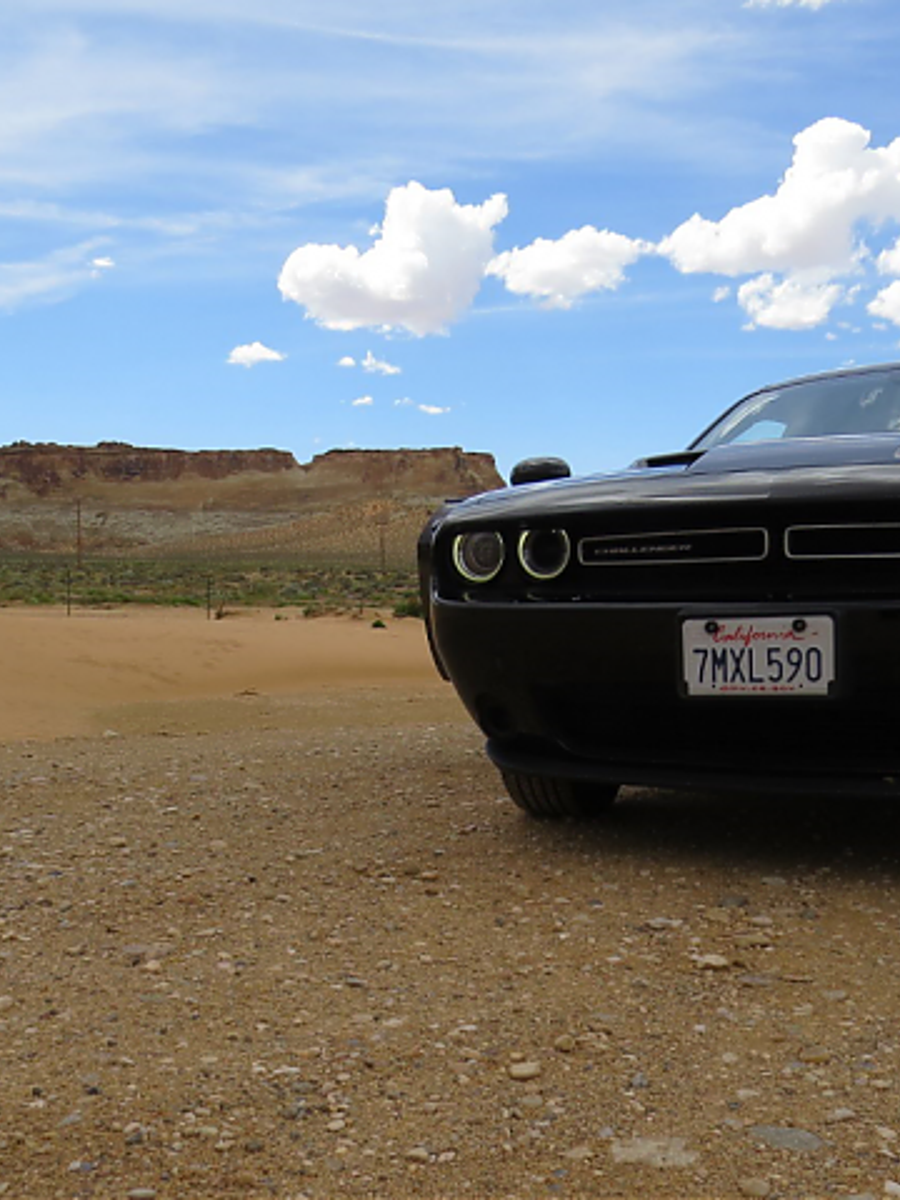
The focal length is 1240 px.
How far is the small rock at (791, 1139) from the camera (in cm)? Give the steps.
Endpoints: (749, 1133), (824, 1142)
Physical size ≈ 10.6 cm
Size in pixels = √((824 - 749)² + (1142 - 1133)²) = 76 px
Distance = focal length × physical size / size in pixels = 1240 × 10.6 / 76 = 172.9 cm
